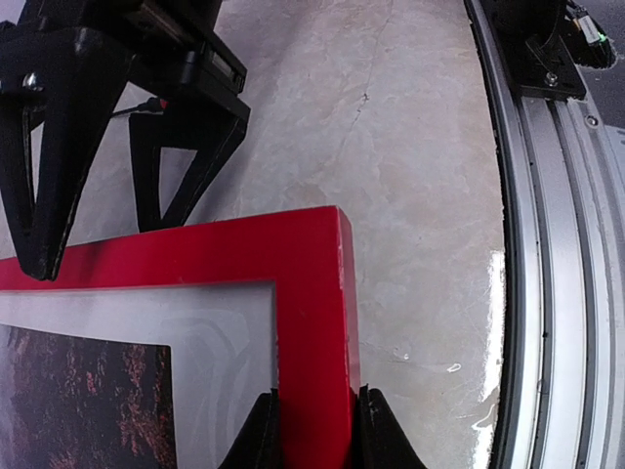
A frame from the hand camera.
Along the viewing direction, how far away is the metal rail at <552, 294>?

15.9 centimeters

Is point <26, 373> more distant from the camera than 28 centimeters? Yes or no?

no

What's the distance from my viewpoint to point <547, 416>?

13.2 centimeters

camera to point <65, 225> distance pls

8.6 centimeters

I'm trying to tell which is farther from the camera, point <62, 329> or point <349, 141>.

point <349, 141>

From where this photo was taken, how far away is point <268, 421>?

7.5 centimeters

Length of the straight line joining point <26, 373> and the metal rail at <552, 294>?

30.8 centimeters

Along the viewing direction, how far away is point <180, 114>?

15.0 centimeters

